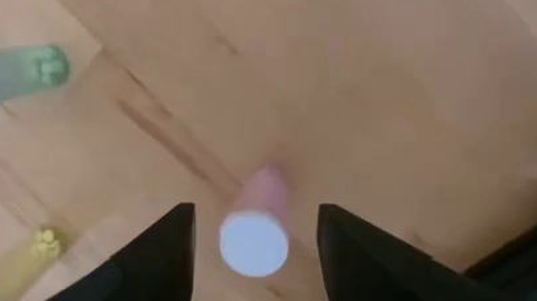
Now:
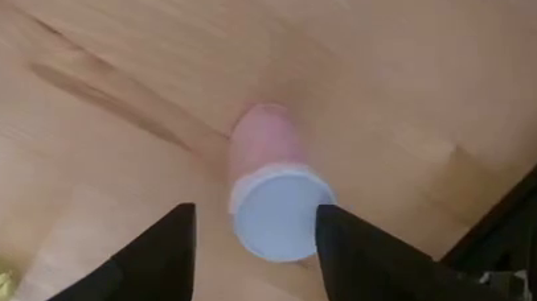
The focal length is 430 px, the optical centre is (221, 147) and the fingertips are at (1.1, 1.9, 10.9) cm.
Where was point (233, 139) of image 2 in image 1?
[244, 186]
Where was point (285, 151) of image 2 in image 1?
[272, 203]
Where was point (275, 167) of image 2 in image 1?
[258, 213]
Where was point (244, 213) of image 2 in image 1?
[228, 236]
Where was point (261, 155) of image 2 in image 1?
[256, 202]
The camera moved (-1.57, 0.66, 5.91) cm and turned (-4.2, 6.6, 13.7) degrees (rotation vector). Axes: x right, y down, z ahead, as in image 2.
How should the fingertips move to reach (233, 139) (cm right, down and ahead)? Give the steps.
Same point in image 1: (244, 186)
Lens distortion: small
Corrected for the turn = (244, 186) rotated by (4.2, -6.6, -13.7) degrees = (200, 154)
Parallax in x = 200 - 233 = -33 px
Pixels from centre = 200 - 221 = -21 px
Depth = (focal length * move right - pixels from centre * move ahead) / parallax = (430 * (-1.57) - (-21) * 5.91) / (-33) = (-675.1 - (-124.11)) / (-33) = -550.99 / (-33) = 16.7 cm
Right of the camera = (x - centre x) * depth / focal length = (233 - 221) * 16.7 / 430 = 0.5 cm
Down from the camera = (y - centre y) * depth / focal length = (139 - 147) * 16.7 / 430 = -0.3 cm
From the fingertips = (right, down, depth) - fingertips = (0.5, -0.3, 16.7) - (1.1, 1.9, 10.9) = (-0.6, -2.2, 5.8) cm
Between the fingers? no
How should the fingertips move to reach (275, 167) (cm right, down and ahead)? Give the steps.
Same point in image 1: (258, 213)
Lens distortion: small
Corrected for the turn = (258, 213) rotated by (4.2, -6.6, -13.7) degrees = (219, 176)
Parallax in x = 219 - 275 = -56 px
Pixels from centre = 219 - 221 = -2 px
Depth = (focal length * move right - pixels from centre * move ahead) / parallax = (430 * (-1.57) - (-2) * 5.91) / (-56) = (-675.1 - (-11.82)) / (-56) = -663.28 / (-56) = 11.8 cm
Right of the camera = (x - centre x) * depth / focal length = (275 - 221) * 11.8 / 430 = 1.5 cm
Down from the camera = (y - centre y) * depth / focal length = (167 - 147) * 11.8 / 430 = 0.5 cm
From the fingertips = (right, down, depth) - fingertips = (1.5, 0.5, 11.8) - (1.1, 1.9, 10.9) = (0.4, -1.4, 0.9) cm
Between the fingers? maybe
